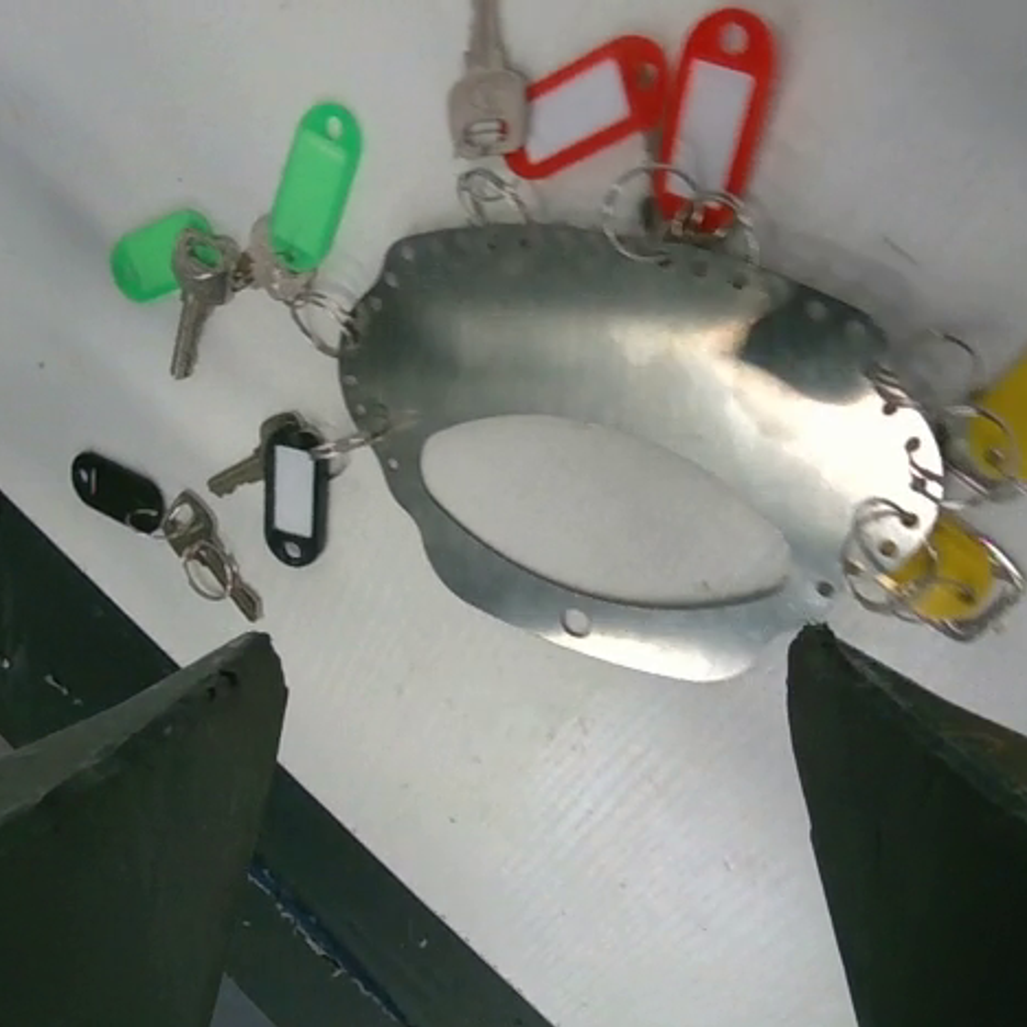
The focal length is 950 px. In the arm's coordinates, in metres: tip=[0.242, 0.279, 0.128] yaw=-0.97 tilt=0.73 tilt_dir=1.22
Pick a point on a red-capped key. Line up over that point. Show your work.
Red-capped key: at (595, 104)
Spot straight below the gripper: (736, 487)
Error right in the image ≈ -0.039 m
Error up in the image ≈ 0.092 m
Image right, in the arm's axes = (cos(yaw), sin(yaw)) = (cos(-0.97), sin(-0.97)) = (0.565, -0.825)
Image up, in the arm's axes = (-sin(yaw), cos(yaw)) = (0.825, 0.565)
Move = error right * image right + error up * image up = -0.039 * (0.565, -0.825) + 0.092 * (0.825, 0.565) = (0.054, 0.084) m
Goal = tip + move = (0.242, 0.279) + (0.054, 0.084) = (0.296, 0.363) m
Length of the move = sqrt(0.054^2 + 0.084^2) = 0.100 m
Lined up before moving (within 0.02 m)? 0.100 >= 0.02, so no
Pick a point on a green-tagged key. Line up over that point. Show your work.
Green-tagged key: at (323, 154)
Spot straight below the gripper: (736, 487)
Error right in the image ≈ -0.123 m
Error up in the image ≈ 0.083 m
Image right, in the arm's axes = (cos(yaw), sin(yaw)) = (cos(-0.97), sin(-0.97)) = (0.565, -0.825)
Image up, in the arm's axes = (-sin(yaw), cos(yaw)) = (0.825, 0.565)
Move = error right * image right + error up * image up = -0.123 * (0.565, -0.825) + 0.083 * (0.825, 0.565) = (-0.001, 0.148) m
Goal = tip + move = (0.242, 0.279) + (-0.001, 0.148) = (0.241, 0.427) m
Length of the move = sqrt((-0.001)^2 + 0.148^2) = 0.148 m
Lined up before moving (within 0.02 m)? 0.148 >= 0.02, so no
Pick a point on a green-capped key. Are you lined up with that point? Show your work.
Green-capped key: at (141, 251)
Spot straight below the gripper: (736, 487)
Error right in the image ≈ -0.203 m
Error up in the image ≈ 0.056 m
Image right, in the arm's axes = (cos(yaw), sin(yaw)) = (cos(-0.97), sin(-0.97)) = (0.565, -0.825)
Image up, in the arm's axes = (-sin(yaw), cos(yaw)) = (0.825, 0.565)
Move = error right * image right + error up * image up = -0.203 * (0.565, -0.825) + 0.056 * (0.825, 0.565) = (-0.068, 0.199) m
Goal = tip + move = (0.242, 0.279) + (-0.068, 0.199) = (0.174, 0.478) m
Length of the move = sqrt((-0.068)^2 + 0.199^2) = 0.210 m
Lined up (within 0.02 m)? 0.210 >= 0.02, so no
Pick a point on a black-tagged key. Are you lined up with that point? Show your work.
Black-tagged key: at (117, 492)
Spot straight below the gripper: (736, 487)
Error right in the image ≈ -0.235 m
Error up in the image ≈ -0.030 m
Image right, in the arm's axes = (cos(yaw), sin(yaw)) = (cos(-0.97), sin(-0.97)) = (0.565, -0.825)
Image up, in the arm's axes = (-sin(yaw), cos(yaw)) = (0.825, 0.565)
Move = error right * image right + error up * image up = -0.235 * (0.565, -0.825) + (-0.030) * (0.825, 0.565) = (-0.158, 0.177) m
Goal = tip + move = (0.242, 0.279) + (-0.158, 0.177) = (0.084, 0.456) m
Length of the move = sqrt((-0.158)^2 + 0.177^2) = 0.237 m
Lined up (within 0.02 m)? 0.237 >= 0.02, so no
